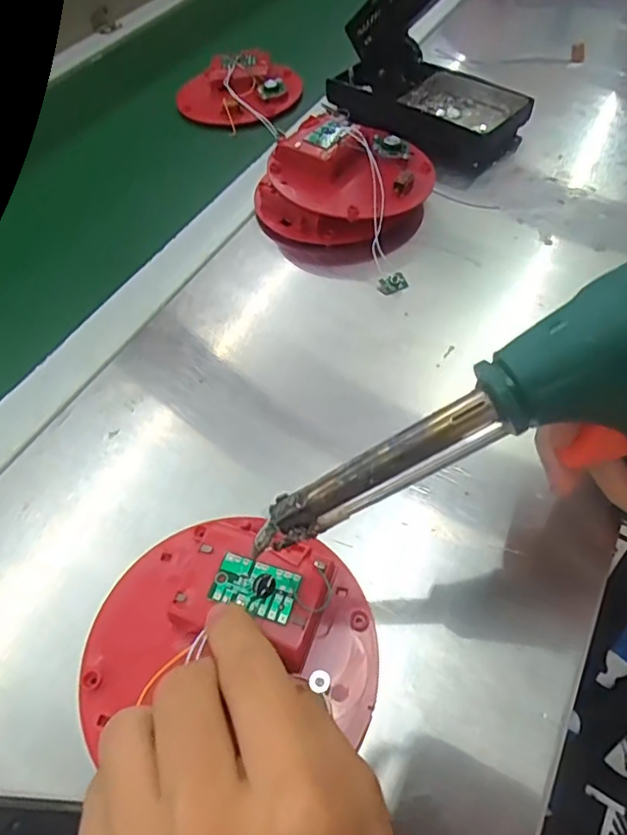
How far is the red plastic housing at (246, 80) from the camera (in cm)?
55.6
